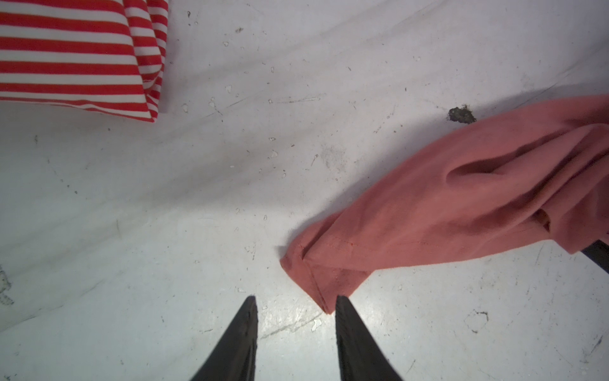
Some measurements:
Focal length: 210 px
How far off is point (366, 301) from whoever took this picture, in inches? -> Maybe 7.0 inches.
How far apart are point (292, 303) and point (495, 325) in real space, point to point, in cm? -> Straight line: 19.1 centimetres.
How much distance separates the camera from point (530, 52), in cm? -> I'd estimate 19.2 centimetres.
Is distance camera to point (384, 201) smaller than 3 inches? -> Nope.
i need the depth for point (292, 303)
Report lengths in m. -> Maybe 0.169 metres.
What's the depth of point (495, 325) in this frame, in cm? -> Point (495, 325) sits about 19.7 centimetres away.
